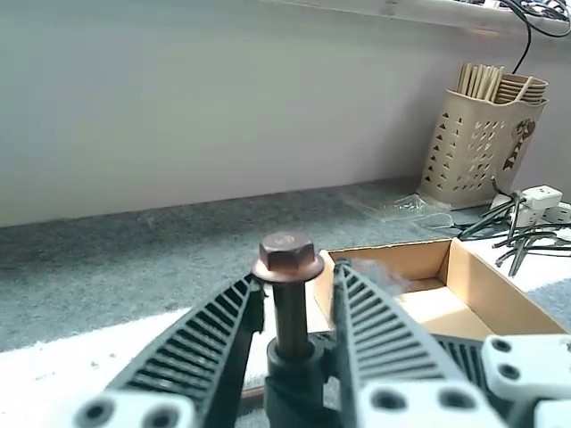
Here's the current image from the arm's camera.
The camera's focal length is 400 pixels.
**Is the slotted beige holder near 480,140 more than 6 centimeters in width? Reply YES or NO.**
YES.

**What is the depth value of the slotted beige holder near 480,140, in centimeters?**
54.6 centimeters.

